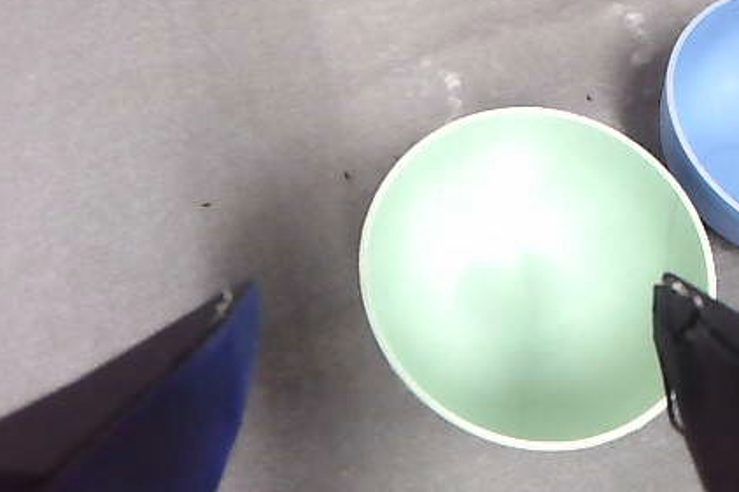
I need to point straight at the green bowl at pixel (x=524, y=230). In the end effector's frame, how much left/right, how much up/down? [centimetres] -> right: 3.4 / down: 11.2
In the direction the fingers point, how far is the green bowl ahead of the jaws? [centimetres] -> 24.8
